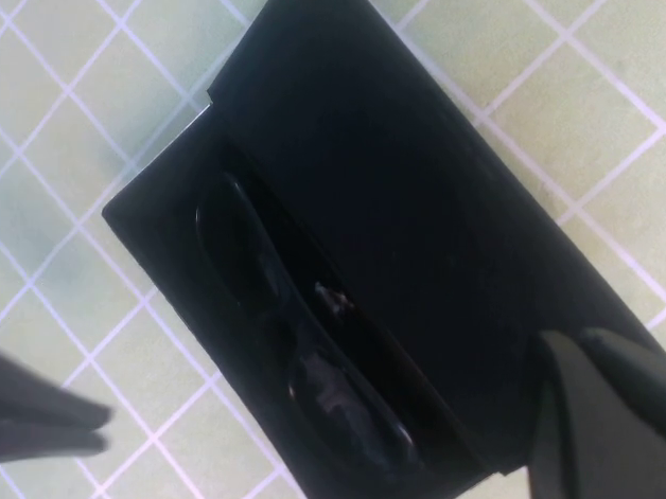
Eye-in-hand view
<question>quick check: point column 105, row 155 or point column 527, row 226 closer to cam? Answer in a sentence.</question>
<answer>That's point column 527, row 226.</answer>
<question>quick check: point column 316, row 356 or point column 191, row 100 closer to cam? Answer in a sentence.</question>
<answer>That's point column 316, row 356.</answer>
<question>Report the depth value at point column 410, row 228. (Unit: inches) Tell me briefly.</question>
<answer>8.5 inches.</answer>
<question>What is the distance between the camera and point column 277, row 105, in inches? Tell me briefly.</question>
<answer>Roughly 9.1 inches from the viewpoint.</answer>
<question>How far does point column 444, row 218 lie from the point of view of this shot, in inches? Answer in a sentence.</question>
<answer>It's 8.3 inches away.</answer>
